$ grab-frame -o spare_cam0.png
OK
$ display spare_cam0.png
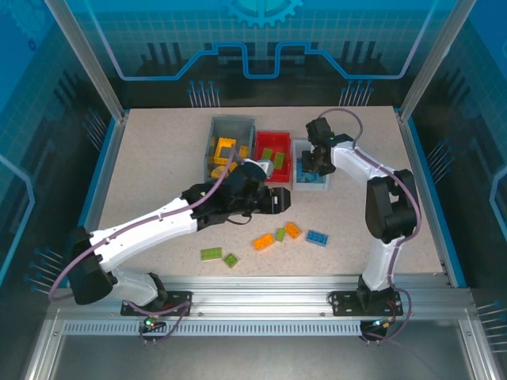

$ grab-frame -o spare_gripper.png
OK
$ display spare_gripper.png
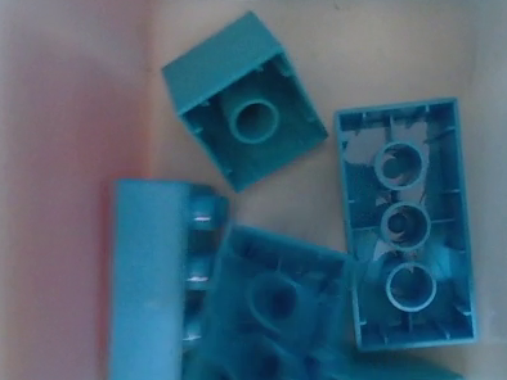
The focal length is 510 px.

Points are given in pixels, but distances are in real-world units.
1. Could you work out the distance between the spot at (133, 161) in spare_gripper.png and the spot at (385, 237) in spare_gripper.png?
Approximately 0.074 metres.
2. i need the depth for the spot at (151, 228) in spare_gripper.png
It's roughly 0.127 metres from the lens.
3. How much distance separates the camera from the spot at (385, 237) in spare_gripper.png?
0.130 metres or so.
